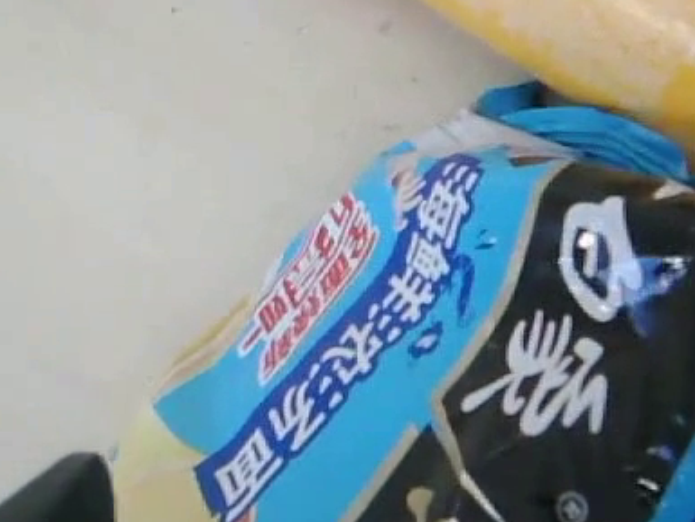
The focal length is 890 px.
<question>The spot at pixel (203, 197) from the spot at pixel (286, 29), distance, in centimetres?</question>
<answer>~5.3 cm</answer>
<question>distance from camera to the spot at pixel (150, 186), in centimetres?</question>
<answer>~26.4 cm</answer>
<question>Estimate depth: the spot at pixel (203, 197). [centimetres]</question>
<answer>~25.8 cm</answer>
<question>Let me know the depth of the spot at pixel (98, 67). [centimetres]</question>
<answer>~27.6 cm</answer>
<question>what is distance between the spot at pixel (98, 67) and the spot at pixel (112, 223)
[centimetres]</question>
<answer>~4.8 cm</answer>
